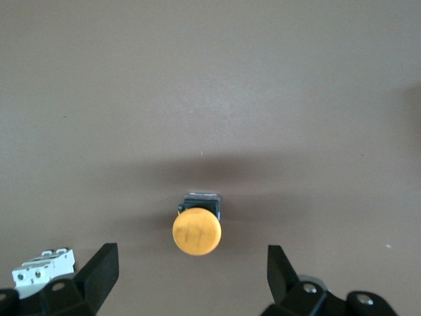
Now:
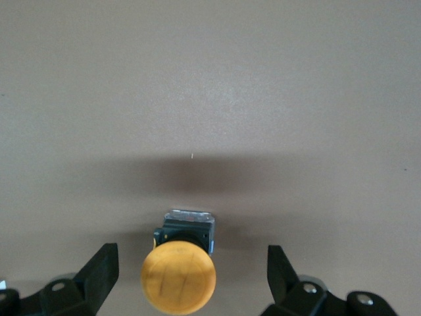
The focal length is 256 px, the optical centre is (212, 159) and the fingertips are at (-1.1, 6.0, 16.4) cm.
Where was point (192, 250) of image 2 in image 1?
[204, 213]
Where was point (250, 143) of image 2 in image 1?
[244, 141]
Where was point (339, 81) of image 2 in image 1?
[308, 90]
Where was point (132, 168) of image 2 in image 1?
[157, 165]
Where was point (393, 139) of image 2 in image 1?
[352, 132]
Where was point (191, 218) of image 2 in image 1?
[203, 197]
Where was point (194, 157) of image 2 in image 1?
[203, 153]
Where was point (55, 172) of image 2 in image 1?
[94, 172]
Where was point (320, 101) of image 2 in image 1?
[294, 106]
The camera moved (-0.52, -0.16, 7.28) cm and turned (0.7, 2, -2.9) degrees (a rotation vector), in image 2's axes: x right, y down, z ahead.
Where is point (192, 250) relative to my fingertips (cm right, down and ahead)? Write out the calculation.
Match in image 1: (204, 213)
Lens distortion: small
Corrected for the turn = (204, 213) rotated by (-0.7, -2, 2.9) degrees = (192, 216)
Parallax in y = 216 - 250 = -34 px
Pixels from centre = 216 - 159 = 57 px
Depth = (focal length · move down - pixels from centre · move ahead) / parallax = (256 · (-0.16) - 57 · 7.28) / (-34) = (-40.96 - 414.96) / (-34) = -455.92 / (-34) = 13.4 cm
Right of the camera = (x - centre x) · depth / focal length = (192 - 212) · 13.4 / 256 = -1.0 cm
Down from the camera = (y - centre y) · depth / focal length = (250 - 159) · 13.4 / 256 = 4.8 cm
From the fingertips = (right, down, depth) - fingertips = (-1.0, 4.8, 13.4) - (-1.1, 6.0, 16.4) = (0.1, -1.2, -3.0) cm
Between the fingers? maybe
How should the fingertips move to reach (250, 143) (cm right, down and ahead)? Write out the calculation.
Match in image 1: (244, 141)
Lens distortion: small, but the shift is too small to rely on once the turn is undone
Depth by eye ≈ 20.1 cm
Right of the camera = (x - centre x) · depth / focal length = (250 - 212) · 20.1 / 256 = 3.0 cm
Down from the camera = (y - centre y) · depth / focal length = (143 - 159) · 20.1 / 256 = -1.3 cm
From the fingertips = (right, down, depth) - fingertips = (3.0, -1.3, 20.1) - (-1.1, 6.0, 16.4) = (4.1, -7.3, 3.7) cm
Between the fingers? no
